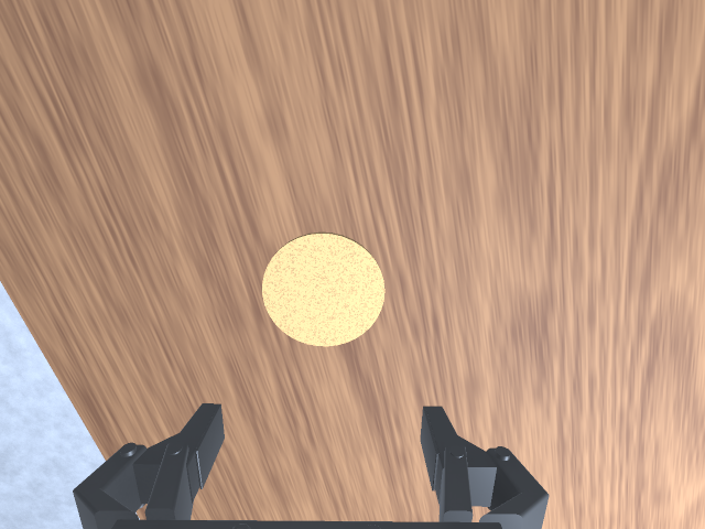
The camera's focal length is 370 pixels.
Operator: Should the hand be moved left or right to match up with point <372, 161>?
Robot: right
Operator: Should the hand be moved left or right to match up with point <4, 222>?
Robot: left
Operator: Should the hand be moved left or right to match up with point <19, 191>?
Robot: left
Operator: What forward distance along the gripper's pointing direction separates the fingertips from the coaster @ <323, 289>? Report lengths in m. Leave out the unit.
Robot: 0.124
